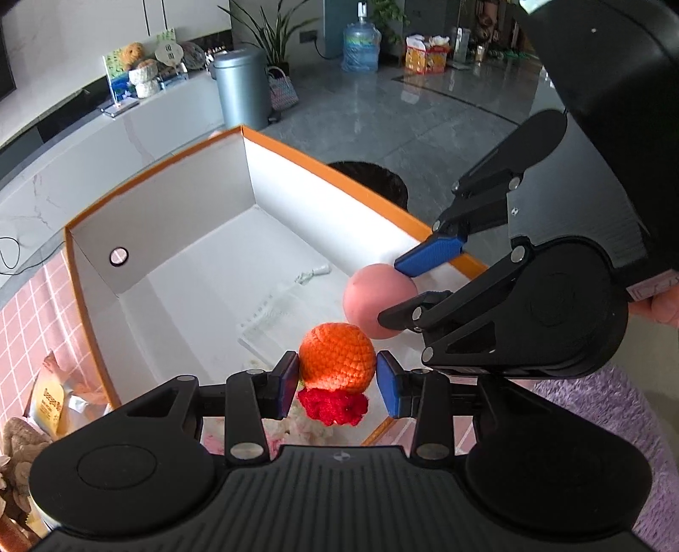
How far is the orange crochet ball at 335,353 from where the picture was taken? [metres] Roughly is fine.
Approx. 0.13m.
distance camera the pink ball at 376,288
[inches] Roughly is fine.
Approx. 8in.
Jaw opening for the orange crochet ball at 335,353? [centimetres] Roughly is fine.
Approx. 3cm.
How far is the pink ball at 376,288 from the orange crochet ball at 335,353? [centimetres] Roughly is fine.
Approx. 8cm.
